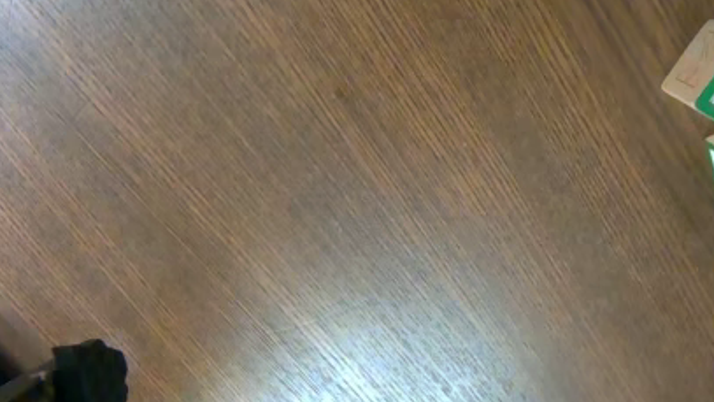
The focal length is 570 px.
From the viewpoint of this photo, point <507, 132> is 224 mm away.
distance from point <507, 132> to point <665, 67> is roughly 64 mm
Depth-wise, of point <611, 90> and point <446, 339>, the nearer is point <611, 90>.
In the real scene, point <585, 153> and point <602, 44> are separated by 43 mm, point to point.
The range from the camera to point <602, 44> is 206 mm.
The camera sees point <665, 67> at a depth of 206 mm.
In camera coordinates, point <678, 164> has a depth of 219 mm.
